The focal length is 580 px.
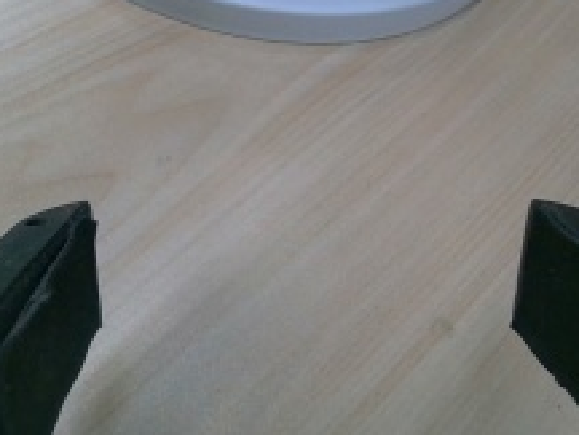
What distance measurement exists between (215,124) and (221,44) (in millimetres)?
32

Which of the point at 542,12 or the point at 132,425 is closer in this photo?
the point at 132,425

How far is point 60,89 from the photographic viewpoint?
0.533 ft

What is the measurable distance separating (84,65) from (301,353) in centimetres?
10.4

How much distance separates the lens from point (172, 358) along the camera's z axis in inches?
5.29

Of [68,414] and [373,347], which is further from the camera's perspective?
[373,347]

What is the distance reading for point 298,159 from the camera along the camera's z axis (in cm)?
16.8

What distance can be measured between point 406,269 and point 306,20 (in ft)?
0.28

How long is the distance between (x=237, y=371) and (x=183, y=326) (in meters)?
0.02

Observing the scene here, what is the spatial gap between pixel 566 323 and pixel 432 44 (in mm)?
136

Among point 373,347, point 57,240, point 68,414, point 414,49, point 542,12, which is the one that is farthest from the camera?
point 542,12

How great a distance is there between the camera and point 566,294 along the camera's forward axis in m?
0.09

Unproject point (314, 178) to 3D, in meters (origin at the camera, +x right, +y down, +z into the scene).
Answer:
(0.007, -0.011, 0.166)

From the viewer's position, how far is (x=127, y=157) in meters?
0.16

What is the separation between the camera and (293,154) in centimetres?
16.8

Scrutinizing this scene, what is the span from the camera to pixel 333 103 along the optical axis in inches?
7.08

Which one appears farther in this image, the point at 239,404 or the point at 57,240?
the point at 239,404

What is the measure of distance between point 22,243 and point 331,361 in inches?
3.31

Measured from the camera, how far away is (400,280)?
0.16m

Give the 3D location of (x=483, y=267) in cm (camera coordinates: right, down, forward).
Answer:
(5.3, 1.3, 16.3)

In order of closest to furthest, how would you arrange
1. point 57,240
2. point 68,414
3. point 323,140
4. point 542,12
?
point 57,240
point 68,414
point 323,140
point 542,12

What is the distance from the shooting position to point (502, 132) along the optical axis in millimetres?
188

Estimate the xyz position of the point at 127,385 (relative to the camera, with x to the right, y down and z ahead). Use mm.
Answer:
(-36, 38, 129)
